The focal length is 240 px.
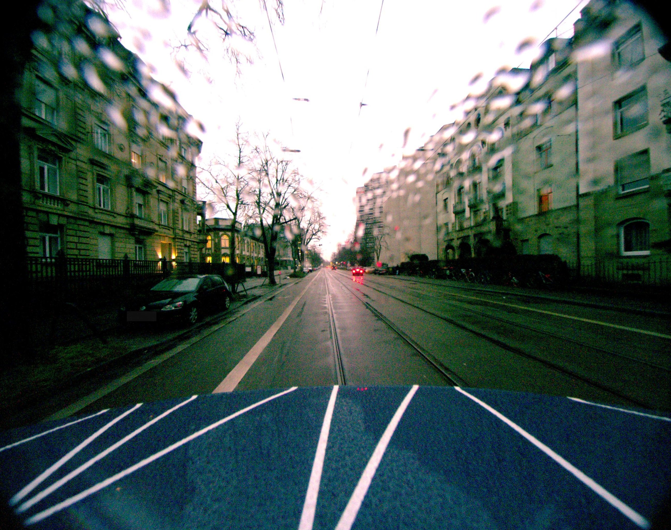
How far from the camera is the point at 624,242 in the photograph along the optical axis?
45.8 feet

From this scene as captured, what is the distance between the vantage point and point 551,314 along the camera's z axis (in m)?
7.58

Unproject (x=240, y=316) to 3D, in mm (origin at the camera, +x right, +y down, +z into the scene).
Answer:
(-3567, 1809, 8696)

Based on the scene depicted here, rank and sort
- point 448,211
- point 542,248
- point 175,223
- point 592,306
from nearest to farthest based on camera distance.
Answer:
1. point 592,306
2. point 542,248
3. point 175,223
4. point 448,211

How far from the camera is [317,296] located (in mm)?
13151

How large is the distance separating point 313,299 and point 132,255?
15.9 meters

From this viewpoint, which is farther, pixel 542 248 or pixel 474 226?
pixel 474 226

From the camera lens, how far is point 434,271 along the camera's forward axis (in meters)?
24.9

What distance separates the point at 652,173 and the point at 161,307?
22.8m

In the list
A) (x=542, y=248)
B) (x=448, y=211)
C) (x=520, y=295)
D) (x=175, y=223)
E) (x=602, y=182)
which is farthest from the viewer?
(x=448, y=211)

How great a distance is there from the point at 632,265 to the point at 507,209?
32.4 feet

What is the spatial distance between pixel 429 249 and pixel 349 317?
37.9 m

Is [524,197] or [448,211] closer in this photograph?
[524,197]

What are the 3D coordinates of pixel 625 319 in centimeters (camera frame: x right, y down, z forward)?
(836, 150, 681)

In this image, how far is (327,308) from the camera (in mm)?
9297

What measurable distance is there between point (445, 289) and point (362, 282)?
8.72m

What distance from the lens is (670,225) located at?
11.5m

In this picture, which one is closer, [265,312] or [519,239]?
[265,312]

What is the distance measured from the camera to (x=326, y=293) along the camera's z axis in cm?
1419

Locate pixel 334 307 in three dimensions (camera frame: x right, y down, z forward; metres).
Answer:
(-0.10, 1.62, 9.72)

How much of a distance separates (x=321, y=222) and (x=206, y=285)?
41.3 metres

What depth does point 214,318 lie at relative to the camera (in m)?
8.51

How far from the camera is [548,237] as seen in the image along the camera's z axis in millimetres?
18381
